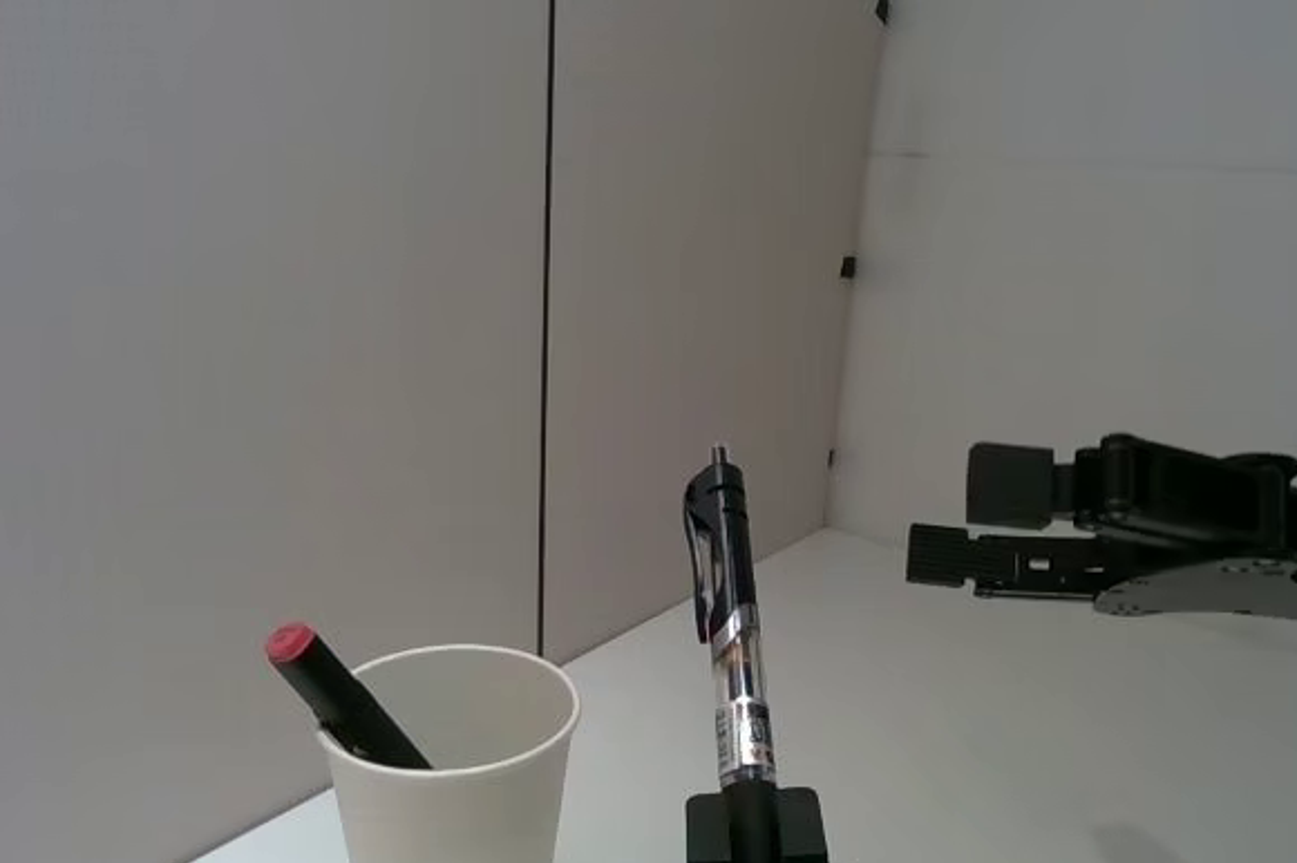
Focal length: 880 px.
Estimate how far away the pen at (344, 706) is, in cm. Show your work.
Real size: about 1.8 cm
Edges: (322, 727), (365, 688)
Size in pixels = sqrt((365 - 322)^2 + (727 - 688)^2) = 58 px
Distance = focal length * real size / size in pixels = 880 * 1.8 / 58 = 27.3 cm
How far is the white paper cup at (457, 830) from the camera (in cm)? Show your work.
Real size: about 7.3 cm
Edges: (340, 811), (554, 846)
Size in pixels = sqrt((554 - 340)^2 + (846 - 811)^2) = 217 px
Distance = focal length * real size / size in pixels = 880 * 7.3 / 217 = 29.6 cm
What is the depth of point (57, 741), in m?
0.32
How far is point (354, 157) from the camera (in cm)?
36.3
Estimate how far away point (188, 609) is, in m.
0.35
